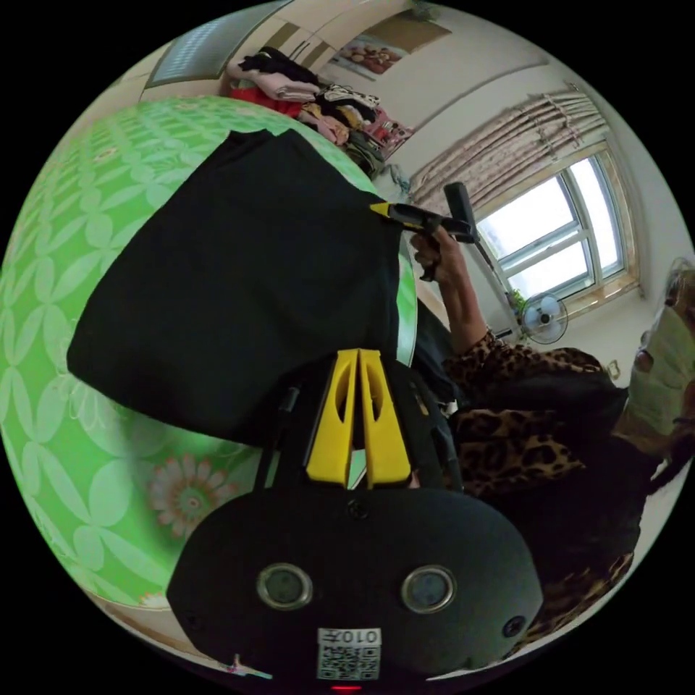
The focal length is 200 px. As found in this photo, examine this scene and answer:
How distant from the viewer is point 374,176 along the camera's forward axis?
109.1 cm

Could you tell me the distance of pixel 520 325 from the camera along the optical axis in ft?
6.410

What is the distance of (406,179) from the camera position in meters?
1.183

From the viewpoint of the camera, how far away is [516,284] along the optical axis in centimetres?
185.9

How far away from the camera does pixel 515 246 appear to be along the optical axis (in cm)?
163.0

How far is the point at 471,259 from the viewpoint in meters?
1.648

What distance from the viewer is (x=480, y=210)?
4.189ft
